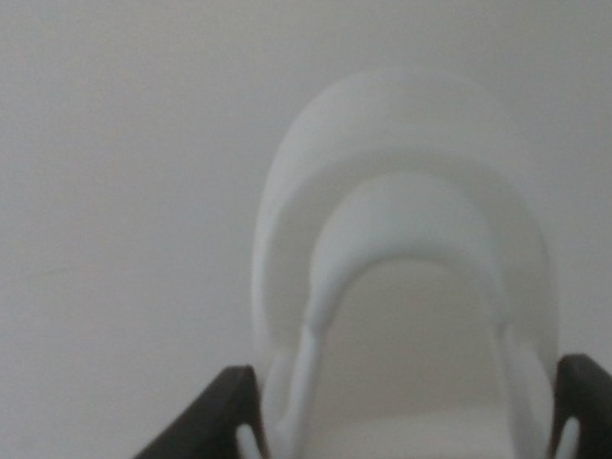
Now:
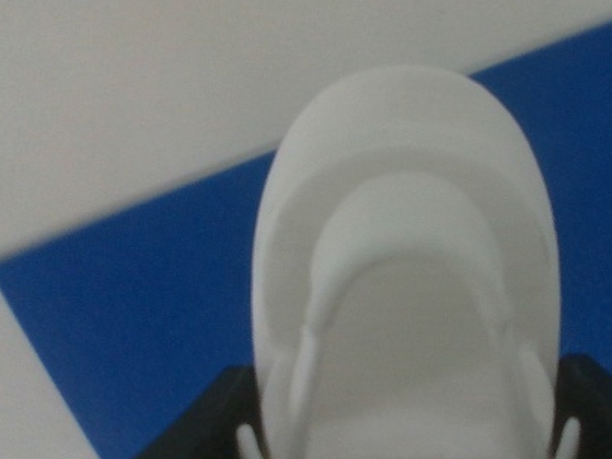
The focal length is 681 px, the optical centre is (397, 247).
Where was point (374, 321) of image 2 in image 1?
moved
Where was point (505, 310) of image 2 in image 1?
moved
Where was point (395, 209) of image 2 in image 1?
moved
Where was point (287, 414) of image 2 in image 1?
moved
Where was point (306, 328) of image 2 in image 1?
moved
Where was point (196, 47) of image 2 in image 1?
out of view
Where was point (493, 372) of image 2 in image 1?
moved
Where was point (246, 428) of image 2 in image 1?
on the gripper
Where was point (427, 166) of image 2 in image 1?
moved
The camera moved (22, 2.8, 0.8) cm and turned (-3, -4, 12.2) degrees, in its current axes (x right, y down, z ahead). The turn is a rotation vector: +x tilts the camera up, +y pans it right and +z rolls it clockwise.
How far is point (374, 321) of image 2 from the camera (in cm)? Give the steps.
Same point in image 1: it moved, so can't triangulate
Estimated depth: about 11.8 cm
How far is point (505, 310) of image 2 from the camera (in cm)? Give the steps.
Same point in image 1: it moved, so can't triangulate
Estimated depth: about 13.1 cm
